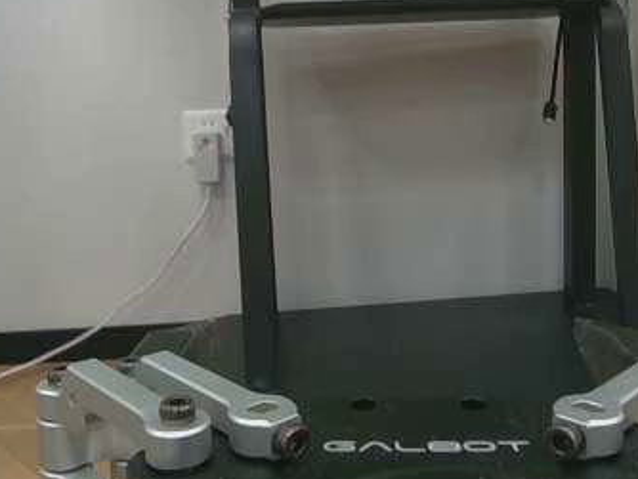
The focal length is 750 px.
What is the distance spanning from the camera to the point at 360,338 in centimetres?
118.0

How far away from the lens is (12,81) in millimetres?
1271

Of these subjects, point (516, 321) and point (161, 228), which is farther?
point (161, 228)

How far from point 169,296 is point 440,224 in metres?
0.499

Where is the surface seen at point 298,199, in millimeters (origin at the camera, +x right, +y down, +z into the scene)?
(-33, -72, 1313)

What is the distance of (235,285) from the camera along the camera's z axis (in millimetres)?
1354

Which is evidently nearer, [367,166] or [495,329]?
[495,329]

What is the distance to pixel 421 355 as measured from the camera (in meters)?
1.100

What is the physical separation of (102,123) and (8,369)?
462 mm

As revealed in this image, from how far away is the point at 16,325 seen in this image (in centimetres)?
137.8

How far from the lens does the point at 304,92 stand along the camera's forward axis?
126.8cm

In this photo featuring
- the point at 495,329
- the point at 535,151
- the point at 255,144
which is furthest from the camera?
the point at 535,151

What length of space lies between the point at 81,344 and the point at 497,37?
0.908m

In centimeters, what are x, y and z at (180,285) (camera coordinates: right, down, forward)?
(-24.3, 7.9, 135.9)

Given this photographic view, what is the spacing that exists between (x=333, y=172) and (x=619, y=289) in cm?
51.2

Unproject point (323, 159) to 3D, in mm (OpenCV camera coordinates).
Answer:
(10, -141, 1296)

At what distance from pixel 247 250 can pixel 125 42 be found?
478 mm

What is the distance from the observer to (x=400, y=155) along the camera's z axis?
4.246ft

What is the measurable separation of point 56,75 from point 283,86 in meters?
0.384

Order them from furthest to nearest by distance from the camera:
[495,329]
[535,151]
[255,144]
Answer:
[535,151]
[495,329]
[255,144]

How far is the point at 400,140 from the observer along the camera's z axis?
128.7 cm

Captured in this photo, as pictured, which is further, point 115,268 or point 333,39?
point 115,268

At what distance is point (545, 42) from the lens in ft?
4.098
